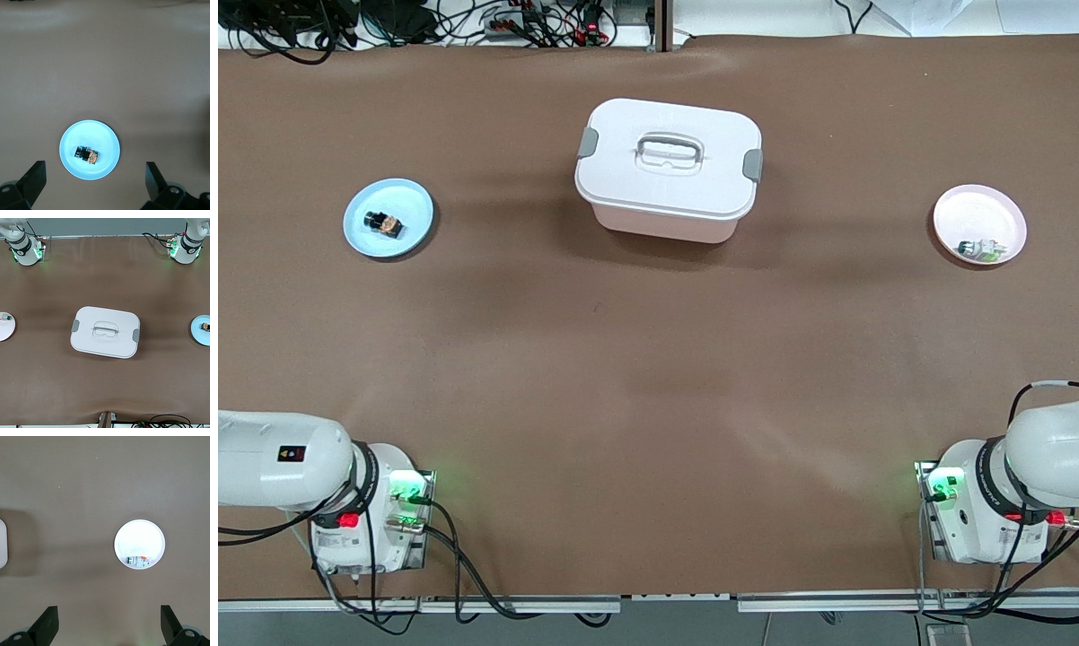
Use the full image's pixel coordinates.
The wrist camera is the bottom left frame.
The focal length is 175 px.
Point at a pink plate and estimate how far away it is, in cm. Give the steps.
Location: (140, 542)
Edges: (114, 544), (165, 544)
Size in pixels = 165 − 114 = 51 px
Real size ≈ 18.8 cm
Depth = focal length × real size ÷ size in pixels = 175 × 18.8 ÷ 51 = 64.5 cm
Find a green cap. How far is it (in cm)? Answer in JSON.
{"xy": [138, 561], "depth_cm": 62.8}
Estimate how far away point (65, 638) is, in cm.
71.8
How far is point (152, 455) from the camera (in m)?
0.603
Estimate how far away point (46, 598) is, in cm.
68.9
